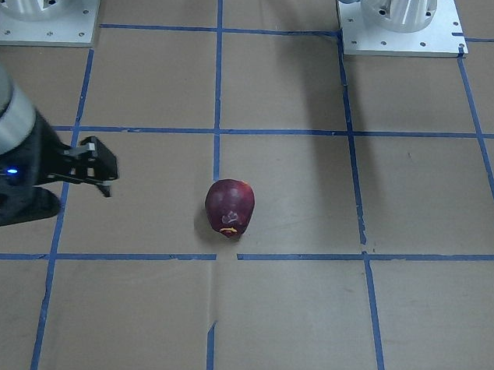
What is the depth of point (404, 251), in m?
0.872
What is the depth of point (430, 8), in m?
1.093
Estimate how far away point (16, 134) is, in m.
0.499
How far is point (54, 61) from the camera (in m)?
1.037
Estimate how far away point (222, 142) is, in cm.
95.5
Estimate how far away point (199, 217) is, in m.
0.881
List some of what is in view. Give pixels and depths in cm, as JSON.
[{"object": "dark red apple", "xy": [228, 202], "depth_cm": 82.8}]
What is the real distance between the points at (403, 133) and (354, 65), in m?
0.177
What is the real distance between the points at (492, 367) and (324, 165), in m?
0.404
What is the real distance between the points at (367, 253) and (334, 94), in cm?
32.2
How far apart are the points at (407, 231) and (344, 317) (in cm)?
18.6
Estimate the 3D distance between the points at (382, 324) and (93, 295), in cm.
43.4
